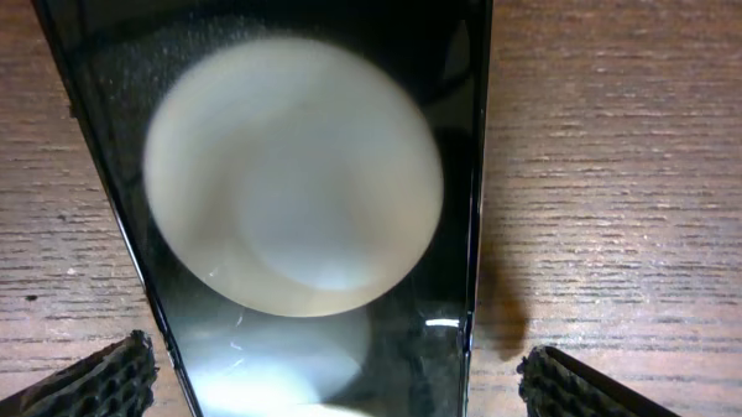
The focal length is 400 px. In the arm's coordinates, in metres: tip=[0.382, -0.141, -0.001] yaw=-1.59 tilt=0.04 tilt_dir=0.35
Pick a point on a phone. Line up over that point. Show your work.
Phone: pixel (359, 371)
Where the gripper would land: (344, 349)
Offset right in the picture ≈ 0.003 m
Offset up in the picture ≈ -0.007 m
Picture right, in the arm's axes = (cos(yaw), sin(yaw)) = (cos(-1.59), sin(-1.59)) = (-0.019, -1.000)
Picture up, in the arm's axes = (-sin(yaw), cos(yaw)) = (1.000, -0.019)
Move = offset right × picture right + offset up × picture up = 0.003 × (-0.019, -1.000) + (-0.007) × (1.000, -0.019) = (-0.007, -0.003) m
Goal = tip + move = (0.382, -0.141) + (-0.007, -0.003) = (0.375, -0.144) m
Distance to move = √((-0.007)² + (-0.003)²) = 0.008 m
Lined up to begin with (within 0.02 m)? 0.008 < 0.02, so yes
